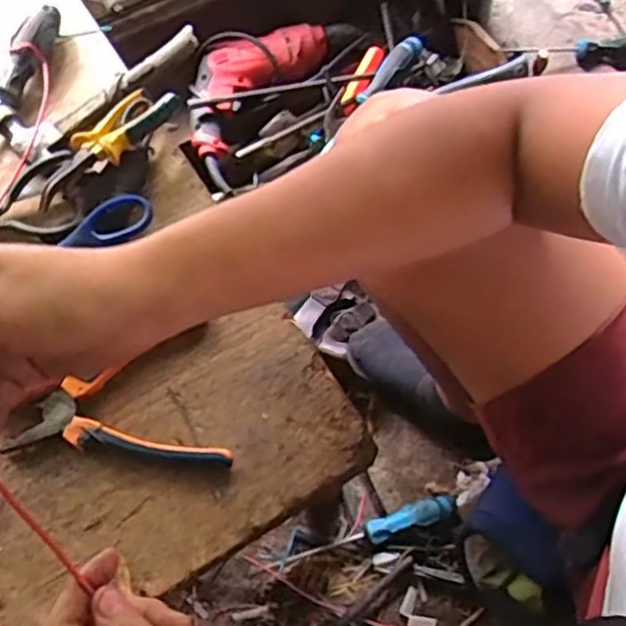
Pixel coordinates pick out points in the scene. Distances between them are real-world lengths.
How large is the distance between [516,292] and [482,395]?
99 mm

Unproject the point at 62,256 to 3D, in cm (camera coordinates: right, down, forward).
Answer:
(-11.0, -2.5, 30.4)

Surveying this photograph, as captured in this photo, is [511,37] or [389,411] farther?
[511,37]

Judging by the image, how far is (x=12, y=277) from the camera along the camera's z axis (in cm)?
29.2

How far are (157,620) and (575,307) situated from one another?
32.4cm

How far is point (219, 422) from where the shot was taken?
0.552m

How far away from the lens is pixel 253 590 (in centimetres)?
80.8

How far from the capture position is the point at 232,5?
954 millimetres

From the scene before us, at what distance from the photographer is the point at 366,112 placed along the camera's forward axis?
46.4cm

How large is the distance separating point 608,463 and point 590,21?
0.874 metres

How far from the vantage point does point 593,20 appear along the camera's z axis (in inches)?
43.80

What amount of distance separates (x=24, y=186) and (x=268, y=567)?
492 millimetres

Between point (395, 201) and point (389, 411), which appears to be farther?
point (389, 411)

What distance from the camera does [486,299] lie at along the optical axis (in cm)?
46.5

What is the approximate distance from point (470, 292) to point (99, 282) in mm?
253

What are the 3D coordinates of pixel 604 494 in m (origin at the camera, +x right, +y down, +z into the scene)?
(0.211, 0.132, 0.504)

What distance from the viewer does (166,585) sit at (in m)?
0.505

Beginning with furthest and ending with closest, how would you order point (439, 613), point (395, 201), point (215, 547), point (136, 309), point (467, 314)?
point (439, 613) > point (215, 547) > point (467, 314) > point (395, 201) > point (136, 309)

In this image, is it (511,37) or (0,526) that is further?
(511,37)

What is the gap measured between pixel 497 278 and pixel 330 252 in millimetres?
157

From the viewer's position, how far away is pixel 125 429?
549 millimetres

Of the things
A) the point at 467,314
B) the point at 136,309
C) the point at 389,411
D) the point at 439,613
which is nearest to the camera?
the point at 136,309

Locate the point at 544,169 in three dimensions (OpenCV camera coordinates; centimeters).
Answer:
(12.6, -7.8, 37.7)
